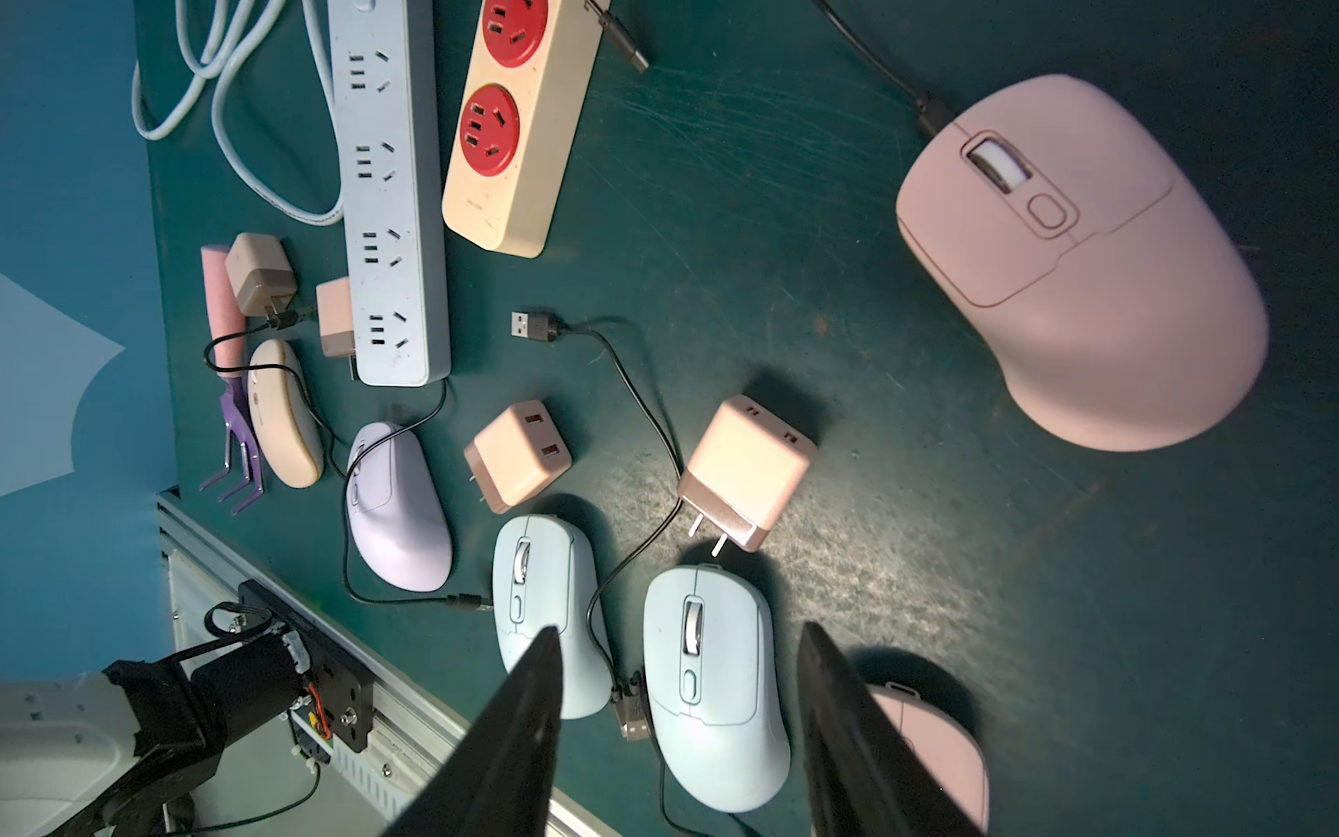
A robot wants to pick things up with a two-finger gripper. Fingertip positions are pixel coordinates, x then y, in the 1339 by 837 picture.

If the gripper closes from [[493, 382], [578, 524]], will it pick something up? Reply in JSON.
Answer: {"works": true}

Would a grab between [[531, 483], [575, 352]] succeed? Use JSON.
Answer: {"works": false, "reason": "finger_hits_object"}

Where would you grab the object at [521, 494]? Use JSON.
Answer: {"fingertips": [[499, 397], [561, 514]]}

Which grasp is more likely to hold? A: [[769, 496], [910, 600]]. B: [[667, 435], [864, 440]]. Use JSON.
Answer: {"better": "B", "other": "finger_hits_object"}

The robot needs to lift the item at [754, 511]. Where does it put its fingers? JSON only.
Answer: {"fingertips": [[695, 421], [817, 513]]}

